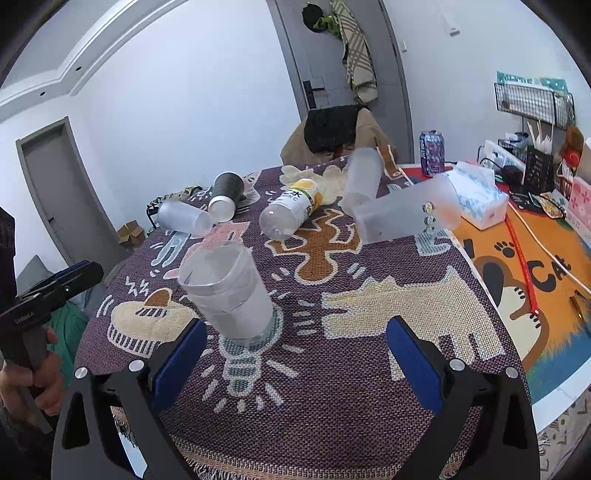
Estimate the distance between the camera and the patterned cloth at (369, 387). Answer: It's about 6.6 inches away.
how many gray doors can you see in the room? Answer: two
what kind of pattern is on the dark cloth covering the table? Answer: it has animal shapes with short dashes and paw-like or flower-like shapes around them.
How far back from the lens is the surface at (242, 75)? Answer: The depth is 52.7 inches.
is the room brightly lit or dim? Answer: it's brightly lit, with the white walls looking very bright.
